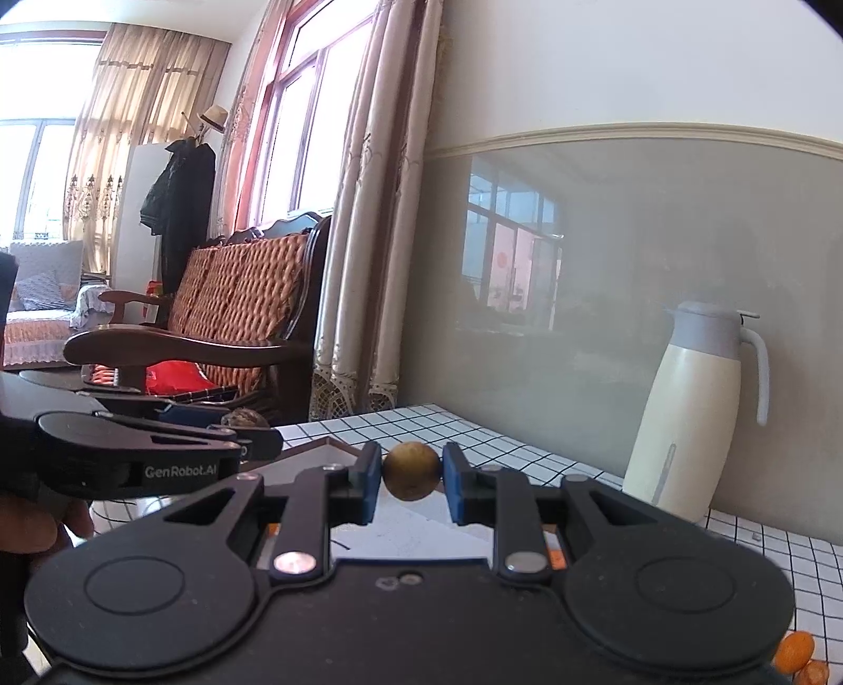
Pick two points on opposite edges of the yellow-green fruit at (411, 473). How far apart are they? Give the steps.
Actual size ≈ 2.0 cm
Edges: (411, 442), (411, 500)
Apparent size = 500 - 442 = 58 px
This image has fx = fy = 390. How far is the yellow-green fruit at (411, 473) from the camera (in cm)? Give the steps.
Distance = focal length × actual size / apparent size = 390 × 2.0 / 58 = 13.4 cm
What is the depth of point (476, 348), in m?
0.754
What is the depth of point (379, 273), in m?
0.816
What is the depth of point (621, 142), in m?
0.520
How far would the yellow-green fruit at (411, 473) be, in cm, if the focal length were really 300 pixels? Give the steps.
Distance = focal length × actual size / apparent size = 300 × 2.0 / 58 = 10.3 cm
